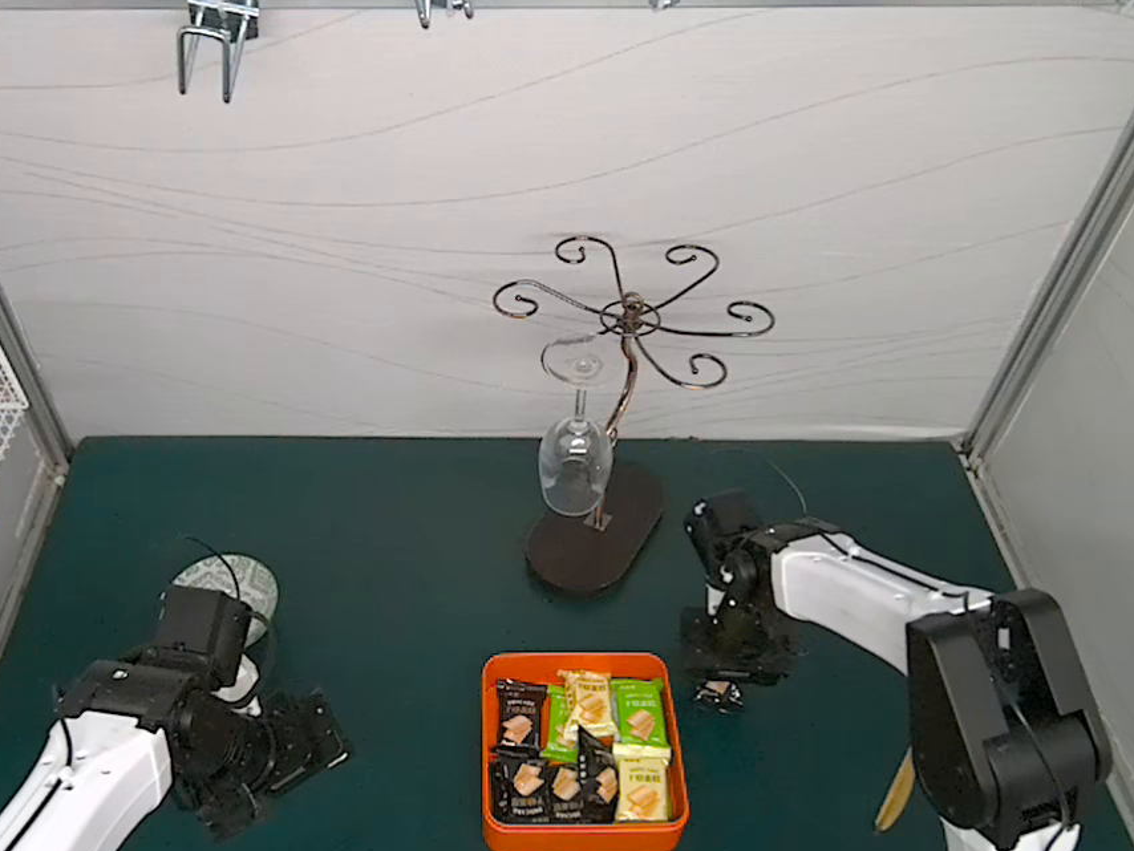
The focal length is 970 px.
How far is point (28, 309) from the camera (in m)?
1.103
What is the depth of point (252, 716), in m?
0.759
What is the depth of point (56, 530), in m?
1.161
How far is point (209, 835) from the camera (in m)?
0.770
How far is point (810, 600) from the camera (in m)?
0.727
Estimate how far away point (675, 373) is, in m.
0.825
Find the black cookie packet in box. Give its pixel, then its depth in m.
(521, 783), 0.907 m
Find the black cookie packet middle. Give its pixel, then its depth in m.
(596, 754), 0.921 m
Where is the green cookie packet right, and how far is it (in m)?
(638, 705), 0.967 m
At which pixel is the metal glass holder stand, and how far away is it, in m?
(636, 497), 1.112 m
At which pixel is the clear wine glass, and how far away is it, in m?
(571, 465), 0.947 m
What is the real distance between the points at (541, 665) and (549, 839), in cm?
17.3
